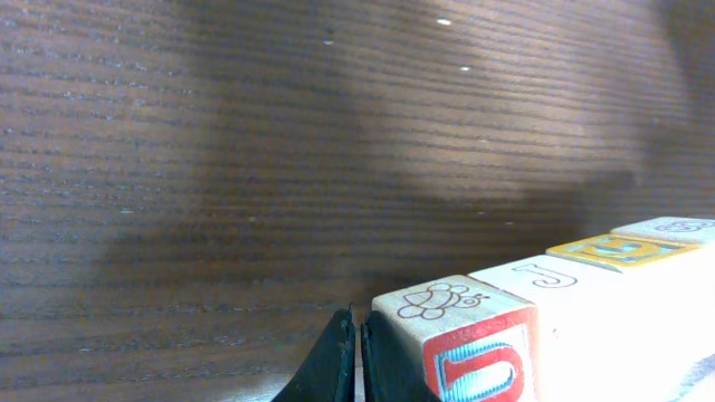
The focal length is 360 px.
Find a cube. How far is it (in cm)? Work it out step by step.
Position in the image: (465, 324)
Opposite edges: (401, 338), (536, 338)
Span in the image = 536 - 401 = 135 px
Physical span ~ 3.1 cm
Distance = focal length * physical span / span in the image = 360 * 3.1 / 135 = 8.3 cm
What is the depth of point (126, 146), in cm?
9.2
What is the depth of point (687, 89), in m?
0.18
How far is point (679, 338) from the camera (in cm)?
10.2
